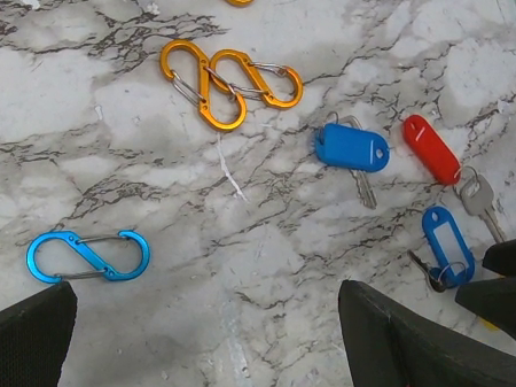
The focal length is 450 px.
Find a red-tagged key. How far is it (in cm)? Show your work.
Position in the image: (427, 144)
Edge pixels: (407, 120), (456, 181)
Apparent size = sqrt((456 - 407)^2 + (181 - 120)^2) = 78 px
Real size ≈ 4.7 cm
Distance from the camera = focal length * real size / apparent size = 450 * 4.7 / 78 = 27.1 cm
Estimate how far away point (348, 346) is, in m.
0.14
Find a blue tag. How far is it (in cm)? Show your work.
Position in the image: (343, 146)
Edge pixels: (347, 168), (356, 129)
Apparent size = sqrt((356 - 347)^2 + (168 - 129)^2) = 40 px
Real size ≈ 2.2 cm
Distance from the camera = focal length * real size / apparent size = 450 * 2.2 / 40 = 24.8 cm
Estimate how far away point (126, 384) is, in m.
0.20
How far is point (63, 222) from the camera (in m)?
0.20
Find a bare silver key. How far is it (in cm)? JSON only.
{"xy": [475, 194], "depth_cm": 27.3}
